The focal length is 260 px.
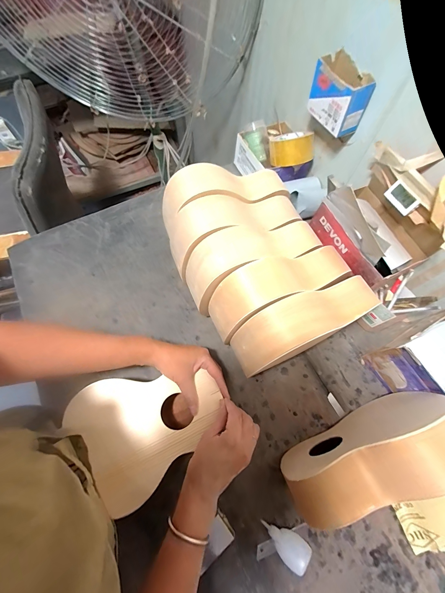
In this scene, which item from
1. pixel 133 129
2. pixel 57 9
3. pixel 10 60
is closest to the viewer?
pixel 57 9

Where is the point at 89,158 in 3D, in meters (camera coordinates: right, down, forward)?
(-0.830, -0.859, 1.600)

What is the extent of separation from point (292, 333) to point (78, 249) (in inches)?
21.99

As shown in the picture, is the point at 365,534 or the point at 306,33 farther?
the point at 306,33

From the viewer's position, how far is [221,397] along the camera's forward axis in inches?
17.94

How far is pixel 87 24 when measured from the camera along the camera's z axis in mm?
644

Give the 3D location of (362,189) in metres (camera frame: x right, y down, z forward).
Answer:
(0.299, -0.229, 0.547)

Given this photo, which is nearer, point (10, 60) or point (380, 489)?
point (380, 489)

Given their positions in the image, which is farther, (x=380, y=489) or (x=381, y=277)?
(x=381, y=277)

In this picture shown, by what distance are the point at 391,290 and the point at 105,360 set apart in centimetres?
54.6

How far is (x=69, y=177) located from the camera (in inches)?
60.19

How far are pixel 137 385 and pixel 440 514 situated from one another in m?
0.54

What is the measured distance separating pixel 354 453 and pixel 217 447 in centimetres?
18.8

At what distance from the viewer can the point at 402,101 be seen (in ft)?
1.41

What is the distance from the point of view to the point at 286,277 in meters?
0.40

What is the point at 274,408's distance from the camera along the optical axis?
0.50 metres

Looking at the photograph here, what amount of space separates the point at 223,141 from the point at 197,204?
0.84m

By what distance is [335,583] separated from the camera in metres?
0.41

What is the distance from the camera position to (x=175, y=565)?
1.013 ft

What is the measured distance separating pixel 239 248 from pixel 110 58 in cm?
77.1

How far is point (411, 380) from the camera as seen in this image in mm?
441

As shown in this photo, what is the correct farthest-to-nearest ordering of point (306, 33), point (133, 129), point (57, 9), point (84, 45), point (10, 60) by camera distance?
point (133, 129) → point (10, 60) → point (84, 45) → point (57, 9) → point (306, 33)

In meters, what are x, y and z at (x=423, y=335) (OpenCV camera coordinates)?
(0.375, 0.073, 0.477)
